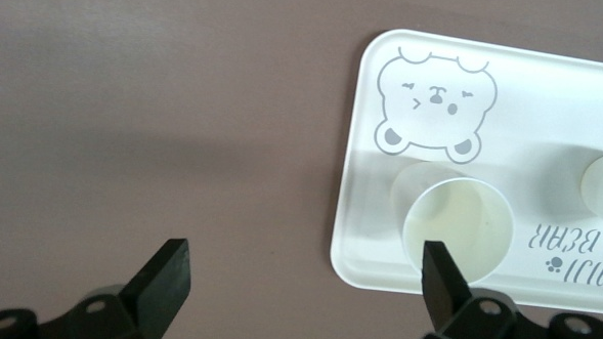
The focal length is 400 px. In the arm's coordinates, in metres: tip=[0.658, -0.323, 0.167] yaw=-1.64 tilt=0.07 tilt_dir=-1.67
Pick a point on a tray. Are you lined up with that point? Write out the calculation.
Tray: pixel (543, 115)
Going straight down, the gripper lands at: (304, 167)
Offset right in the image ≈ 0.208 m
Offset up in the image ≈ 0.038 m
Image right, in the arm's axes = (cos(yaw), sin(yaw)) = (cos(-1.64), sin(-1.64)) = (-0.069, -0.998)
Image up, in the arm's axes = (-sin(yaw), cos(yaw)) = (0.998, -0.069)
Move = offset right × image right + offset up × image up = 0.208 × (-0.069, -0.998) + 0.038 × (0.998, -0.069) = (0.024, -0.210) m
Goal = tip + move = (0.658, -0.323) + (0.024, -0.210) = (0.682, -0.533) m
Distance to move = √(0.024² + (-0.210)²) = 0.211 m
Lined up (within 0.02 m)? 0.211 ≥ 0.02, so no
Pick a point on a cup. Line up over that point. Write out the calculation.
Cup: pixel (444, 205)
Going straight down, the gripper lands at: (304, 167)
Offset right in the image ≈ 0.121 m
Offset up in the image ≈ -0.038 m
Image right, in the arm's axes = (cos(yaw), sin(yaw)) = (cos(-1.64), sin(-1.64)) = (-0.069, -0.998)
Image up, in the arm's axes = (-sin(yaw), cos(yaw)) = (0.998, -0.069)
Move = offset right × image right + offset up × image up = 0.121 × (-0.069, -0.998) + (-0.038) × (0.998, -0.069) = (-0.046, -0.118) m
Goal = tip + move = (0.658, -0.323) + (-0.046, -0.118) = (0.612, -0.441) m
Distance to move = √((-0.046)² + (-0.118)²) = 0.127 m
Already lined up (within 0.02 m)? 0.127 ≥ 0.02, so no
